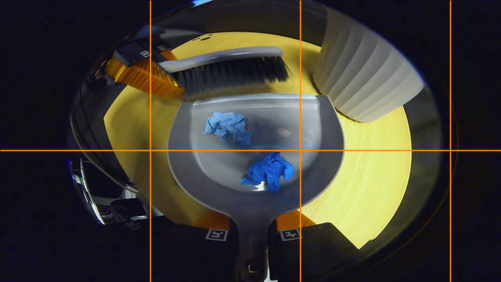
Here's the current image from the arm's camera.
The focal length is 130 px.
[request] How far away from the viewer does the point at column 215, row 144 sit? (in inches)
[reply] 6.4
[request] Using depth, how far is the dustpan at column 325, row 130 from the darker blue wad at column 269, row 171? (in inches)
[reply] 3.7
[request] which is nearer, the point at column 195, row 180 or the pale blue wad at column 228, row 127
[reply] point at column 195, row 180
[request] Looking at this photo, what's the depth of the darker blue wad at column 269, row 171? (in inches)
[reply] 5.4
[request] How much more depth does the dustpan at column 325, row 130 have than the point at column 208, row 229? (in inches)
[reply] 3.1
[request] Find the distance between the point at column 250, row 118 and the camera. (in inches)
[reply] 6.4
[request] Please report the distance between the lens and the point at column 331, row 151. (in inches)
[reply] 4.8
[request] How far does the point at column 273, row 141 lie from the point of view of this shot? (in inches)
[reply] 6.1
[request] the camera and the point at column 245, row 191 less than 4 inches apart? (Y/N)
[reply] N
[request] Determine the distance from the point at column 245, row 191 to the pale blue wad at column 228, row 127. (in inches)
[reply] 3.7
